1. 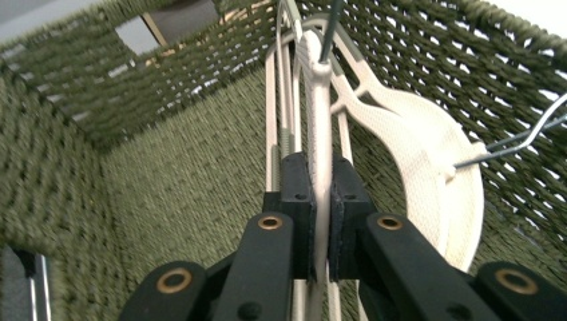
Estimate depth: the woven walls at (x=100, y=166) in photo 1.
10.8 in
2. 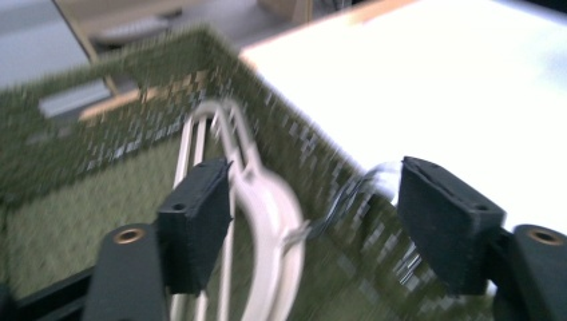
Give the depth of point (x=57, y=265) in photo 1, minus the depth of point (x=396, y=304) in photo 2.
-2.5 in
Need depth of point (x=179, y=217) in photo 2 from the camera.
2.6 in
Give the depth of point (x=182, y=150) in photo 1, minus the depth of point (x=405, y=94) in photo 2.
-5.1 in
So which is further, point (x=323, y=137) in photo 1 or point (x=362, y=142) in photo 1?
point (x=362, y=142) in photo 1
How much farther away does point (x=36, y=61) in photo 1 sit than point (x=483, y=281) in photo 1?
6.3 in
